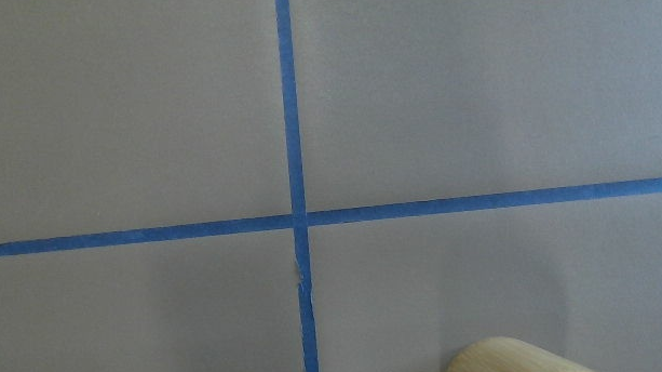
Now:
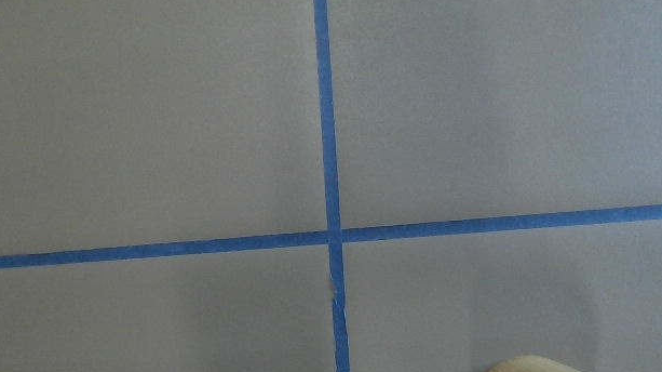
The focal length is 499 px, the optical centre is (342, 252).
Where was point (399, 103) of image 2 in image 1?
[363, 80]
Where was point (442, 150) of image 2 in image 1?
[408, 129]
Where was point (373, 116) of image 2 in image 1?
[336, 94]
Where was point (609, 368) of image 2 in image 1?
[579, 347]
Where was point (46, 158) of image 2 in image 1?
out of view
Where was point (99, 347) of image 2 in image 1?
[60, 339]
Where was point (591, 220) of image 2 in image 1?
[560, 197]
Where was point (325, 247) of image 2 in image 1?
[290, 230]
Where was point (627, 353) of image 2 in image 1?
[598, 332]
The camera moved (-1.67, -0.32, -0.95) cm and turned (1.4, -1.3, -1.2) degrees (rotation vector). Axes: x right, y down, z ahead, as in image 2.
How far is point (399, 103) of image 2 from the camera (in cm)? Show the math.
In image 1: (363, 80)
Lens distortion: small
With the camera's turn undone = (363, 80) rotated by (-1.4, 1.3, 1.2) degrees = (378, 94)
Disparity in x = 378 - 399 = -21 px
Pixels from centre = 378 - 342 = 36 px
Depth = (focal length * move right - pixels from centre * move ahead) / disparity = (499 * (-1.67) - 36 * (-0.95)) / (-21) = (-833.33 - (-34.2)) / (-21) = -799.13 / (-21) = 38.1 cm
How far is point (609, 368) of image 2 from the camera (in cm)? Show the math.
In image 1: (579, 347)
Lens distortion: small
With the camera's turn undone = (579, 347) rotated by (-1.4, 1.3, 1.2) degrees = (592, 366)
Disparity in x = 592 - 609 = -17 px
Pixels from centre = 592 - 342 = 250 px
Depth = (focal length * move right - pixels from centre * move ahead) / disparity = (499 * (-1.67) - 250 * (-0.95)) / (-17) = (-833.33 - (-237.5)) / (-17) = -595.83 / (-17) = 35.0 cm
